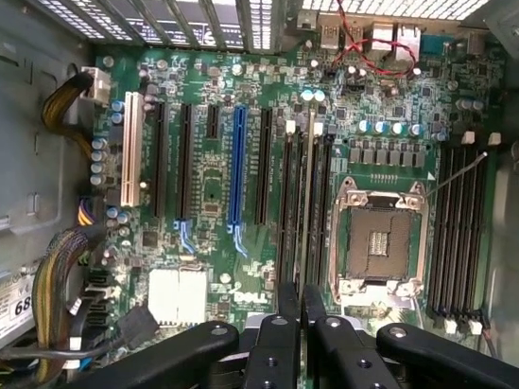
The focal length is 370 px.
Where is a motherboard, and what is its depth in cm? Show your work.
Pixel: (249, 172)
Edge pixels: (93, 185), (493, 185)
Apparent size = 493 − 93 = 400 px
True size ≈ 32.3 cm
Distance from the camera = focal length × true size ÷ apparent size = 370 × 32.3 ÷ 400 = 29.9 cm
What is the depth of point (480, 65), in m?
0.296
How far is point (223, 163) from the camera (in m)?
0.297
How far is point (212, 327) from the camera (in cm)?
10.6
